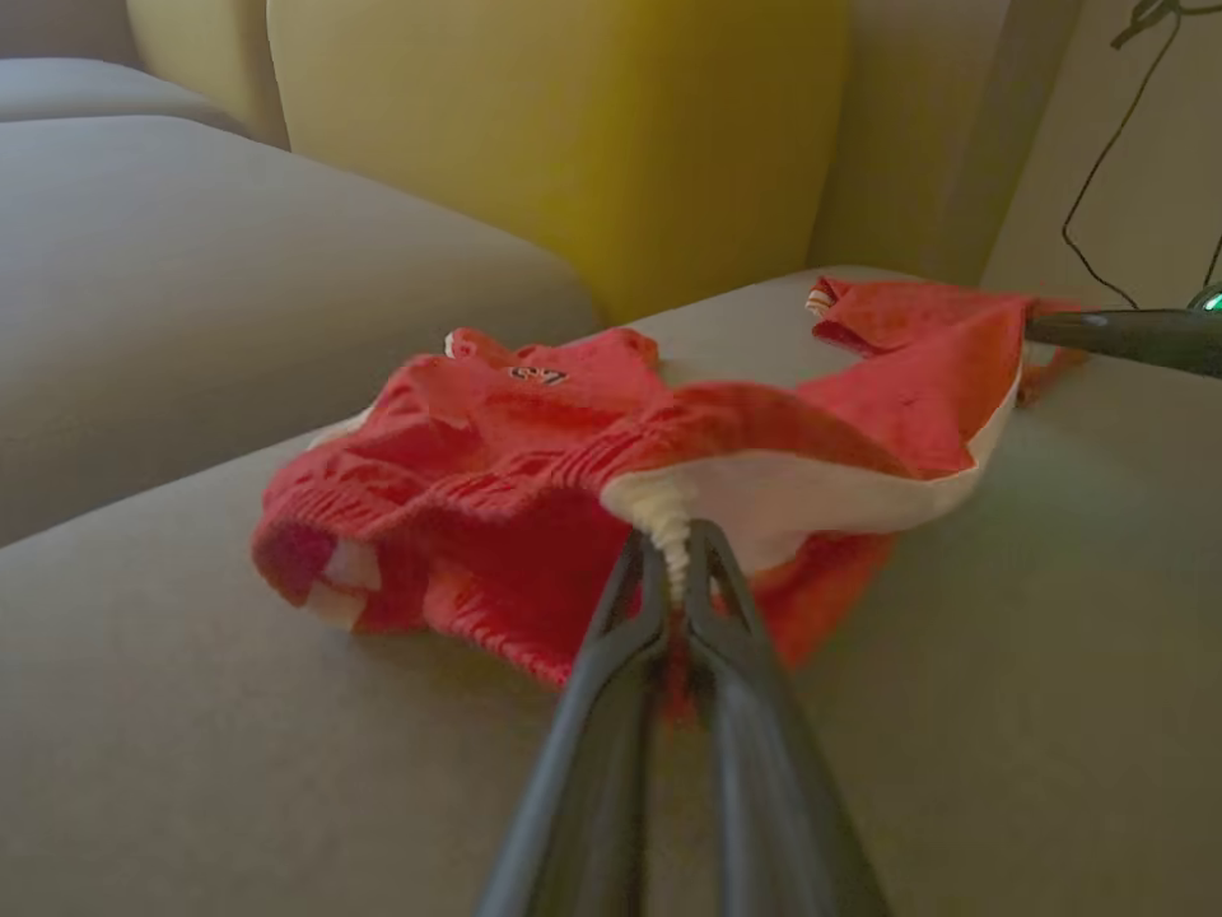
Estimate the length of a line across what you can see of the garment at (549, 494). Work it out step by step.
Real size ≈ 24.1 cm
Edge pixels: (261, 520), (988, 456)
Size in the image = √((988 − 261)² + (520 − 456)²) = 730 px
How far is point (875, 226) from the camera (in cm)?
80.4
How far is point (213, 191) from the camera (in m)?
0.72
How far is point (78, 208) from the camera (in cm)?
62.6
